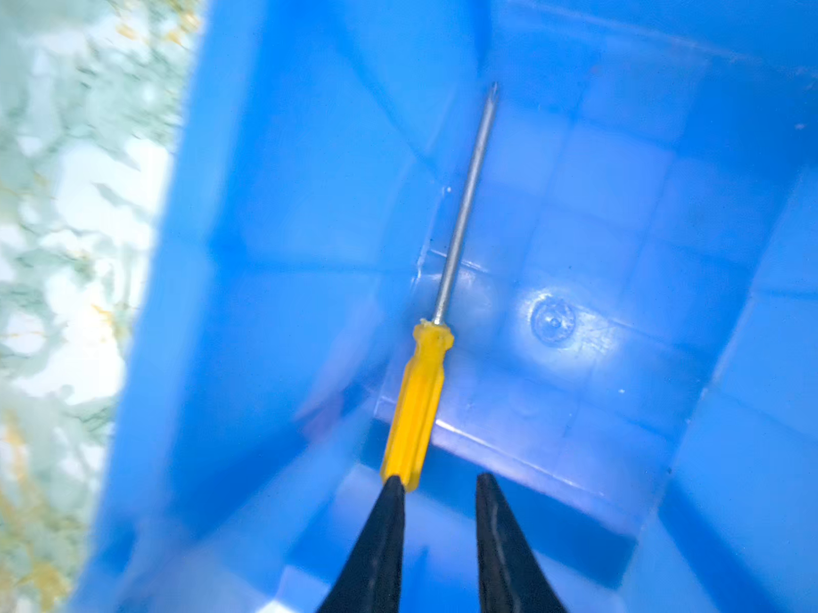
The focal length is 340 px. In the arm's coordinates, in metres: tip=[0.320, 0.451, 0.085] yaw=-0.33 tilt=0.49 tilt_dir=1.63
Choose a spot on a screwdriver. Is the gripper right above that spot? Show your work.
Screwdriver: at (417, 404)
Spot straight below the gripper: (453, 410)
Gap right in the picture ≈ -0.012 m
Gap up in the picture ≈ 0.007 m
Picture right, in the arm's axes = (cos(yaw), sin(yaw)) = (cos(-0.33), sin(-0.33)) = (0.946, -0.324)
Picture up, in the arm's axes = (-sin(yaw), cos(yaw)) = (0.324, 0.946)
Move = gap right × picture right + gap up × picture up = -0.012 × (0.946, -0.324) + 0.007 × (0.324, 0.946) = (-0.009, 0.011) m
Goal = tip + move = (0.320, 0.451) + (-0.009, 0.011) = (0.311, 0.462) m
Length of the move = √((-0.009)² + 0.011²) = 0.014 m
Lined up (within 0.02 m)? 0.014 < 0.02, so yes
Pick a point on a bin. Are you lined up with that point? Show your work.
Bin: at (249, 212)
Spot straight below the gripper: (453, 410)
Gap right in the picture ≈ -0.021 m
Gap up in the picture ≈ 0.065 m
Picture right, in the arm's axes = (cos(yaw), sin(yaw)) = (cos(-0.33), sin(-0.33)) = (0.946, -0.324)
Picture up, in the arm's axes = (-sin(yaw), cos(yaw)) = (0.324, 0.946)
Move = gap right × picture right + gap up × picture up = -0.021 × (0.946, -0.324) + 0.065 × (0.324, 0.946) = (0.001, 0.068) m
Goal = tip + move = (0.320, 0.451) + (0.001, 0.068) = (0.321, 0.519) m
Length of the move = √(0.001² + 0.068²) = 0.068 m
Lined up (within 0.02 m)? 0.068 ≥ 0.02, so no
